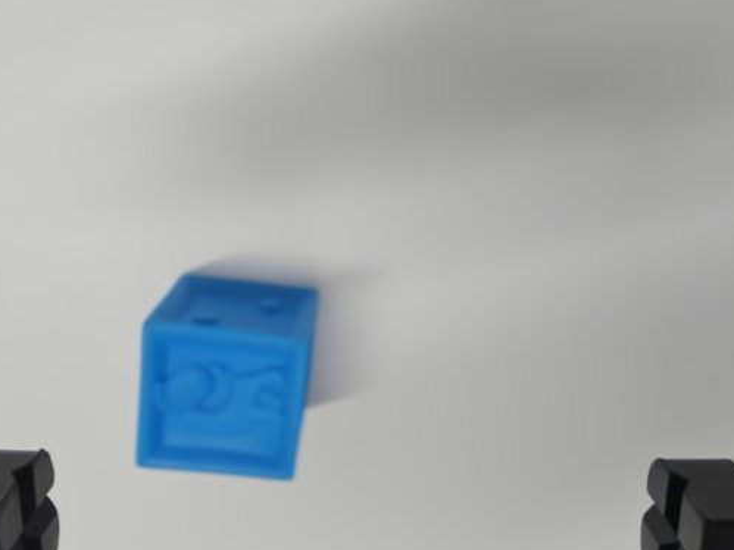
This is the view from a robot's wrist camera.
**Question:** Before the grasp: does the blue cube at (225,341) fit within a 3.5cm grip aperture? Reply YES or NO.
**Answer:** NO

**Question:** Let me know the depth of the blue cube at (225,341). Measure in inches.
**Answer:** Approximately 9.5in.

